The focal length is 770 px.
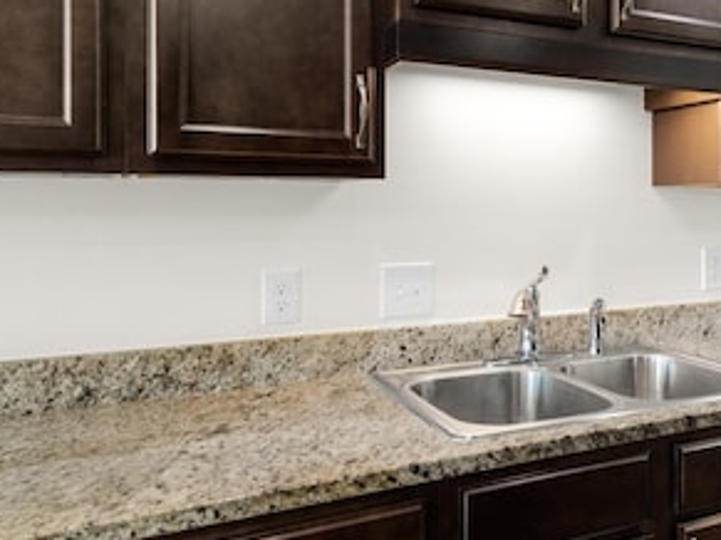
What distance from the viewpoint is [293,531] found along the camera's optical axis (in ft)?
4.18

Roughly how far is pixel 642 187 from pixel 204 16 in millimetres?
1372

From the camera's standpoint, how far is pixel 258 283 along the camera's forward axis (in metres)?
1.90

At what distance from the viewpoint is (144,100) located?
1.50m

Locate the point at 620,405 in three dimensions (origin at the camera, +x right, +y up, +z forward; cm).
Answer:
(56, -29, 159)

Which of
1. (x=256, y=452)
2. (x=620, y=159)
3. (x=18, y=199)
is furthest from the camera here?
(x=620, y=159)

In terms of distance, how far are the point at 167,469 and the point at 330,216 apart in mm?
767

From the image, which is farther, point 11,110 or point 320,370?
point 320,370

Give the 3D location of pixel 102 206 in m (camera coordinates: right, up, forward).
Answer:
(-0.53, 0.14, 1.79)

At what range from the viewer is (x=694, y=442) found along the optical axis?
151cm

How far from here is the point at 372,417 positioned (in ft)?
5.22

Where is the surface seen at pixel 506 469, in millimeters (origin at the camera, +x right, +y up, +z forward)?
(269, -359, 1386)

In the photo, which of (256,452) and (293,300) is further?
(293,300)

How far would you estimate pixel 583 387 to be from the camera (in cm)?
180

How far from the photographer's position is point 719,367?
1853 mm

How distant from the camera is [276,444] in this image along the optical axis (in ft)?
4.77

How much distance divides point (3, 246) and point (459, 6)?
1055 millimetres

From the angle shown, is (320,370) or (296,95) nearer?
(296,95)

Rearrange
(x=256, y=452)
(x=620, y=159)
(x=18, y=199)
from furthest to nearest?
(x=620, y=159) > (x=18, y=199) > (x=256, y=452)

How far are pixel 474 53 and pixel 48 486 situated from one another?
3.60 feet

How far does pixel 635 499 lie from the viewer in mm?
1479

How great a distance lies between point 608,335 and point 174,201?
1224mm

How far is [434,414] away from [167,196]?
777 mm
